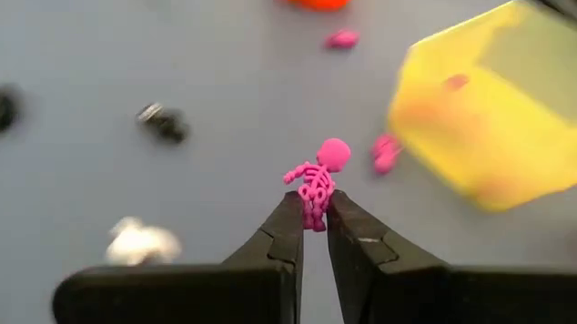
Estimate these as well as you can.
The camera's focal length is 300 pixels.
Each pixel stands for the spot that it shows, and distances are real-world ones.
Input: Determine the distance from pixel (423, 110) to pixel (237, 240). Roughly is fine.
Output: 15 centimetres
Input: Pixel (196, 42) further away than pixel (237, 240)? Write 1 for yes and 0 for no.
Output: 1
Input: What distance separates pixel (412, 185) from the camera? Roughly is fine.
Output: 22 centimetres
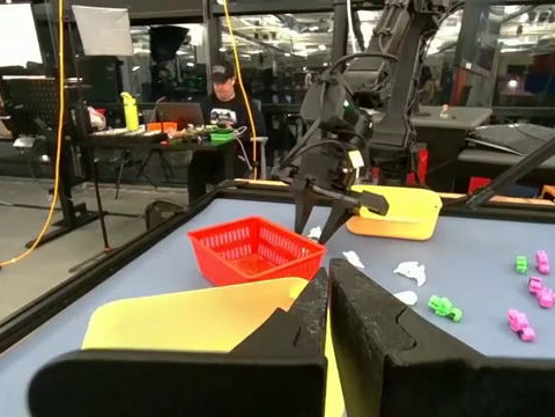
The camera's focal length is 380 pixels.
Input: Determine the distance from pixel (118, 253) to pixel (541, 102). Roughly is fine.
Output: 408 centimetres
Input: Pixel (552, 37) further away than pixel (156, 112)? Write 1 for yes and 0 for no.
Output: 1
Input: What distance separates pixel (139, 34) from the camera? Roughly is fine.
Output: 354 centimetres
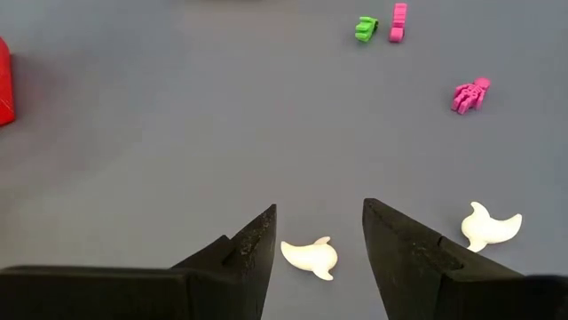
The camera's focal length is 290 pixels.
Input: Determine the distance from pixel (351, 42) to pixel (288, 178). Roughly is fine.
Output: 16 centimetres
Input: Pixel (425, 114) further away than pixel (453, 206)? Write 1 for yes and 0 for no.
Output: 1
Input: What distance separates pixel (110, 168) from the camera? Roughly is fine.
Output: 20 centimetres
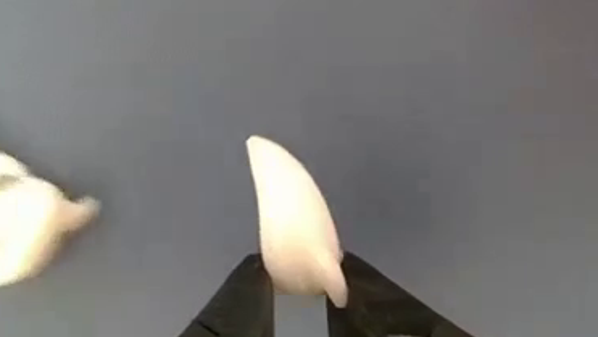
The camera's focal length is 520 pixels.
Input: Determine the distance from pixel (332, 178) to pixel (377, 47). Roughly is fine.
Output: 3 centimetres
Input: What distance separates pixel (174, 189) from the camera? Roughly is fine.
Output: 12 centimetres
